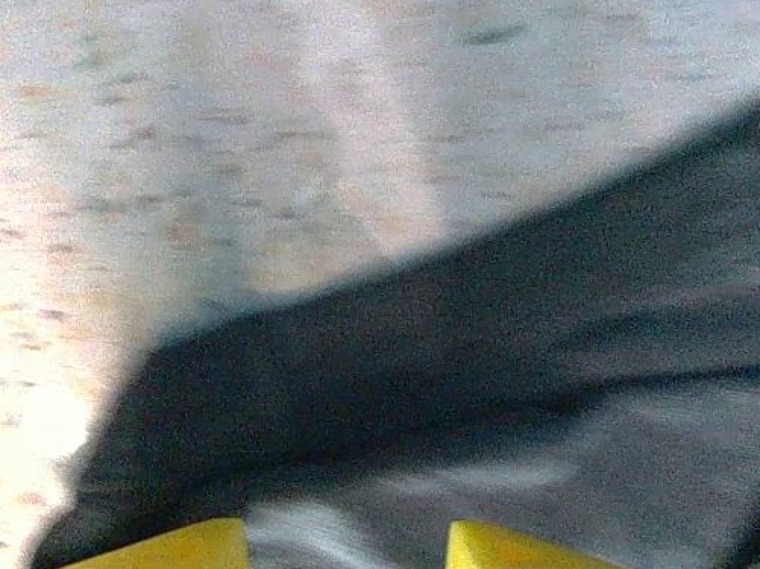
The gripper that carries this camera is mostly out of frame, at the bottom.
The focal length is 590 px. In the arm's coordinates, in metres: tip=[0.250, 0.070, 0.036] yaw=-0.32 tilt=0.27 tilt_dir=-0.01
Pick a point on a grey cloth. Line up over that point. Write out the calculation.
Grey cloth: at (460, 364)
Where the gripper would land: (315, 462)
Error right in the picture: about 0.029 m
Error up in the picture: about 0.017 m
Picture right, in the arm's axes = (cos(yaw), sin(yaw)) = (cos(-0.32), sin(-0.32)) = (0.949, -0.315)
Picture up, in the arm's axes = (-sin(yaw), cos(yaw)) = (0.315, 0.949)
Move = error right * picture right + error up * picture up = 0.029 * (0.949, -0.315) + 0.017 * (0.315, 0.949) = (0.033, 0.007) m
New position = tip + move = (0.250, 0.070) + (0.033, 0.007) = (0.283, 0.077) m
Length of the move = sqrt(0.033^2 + 0.007^2) = 0.034 m
Lined up before the move (within 0.02 m)? 0.034 >= 0.02, so no
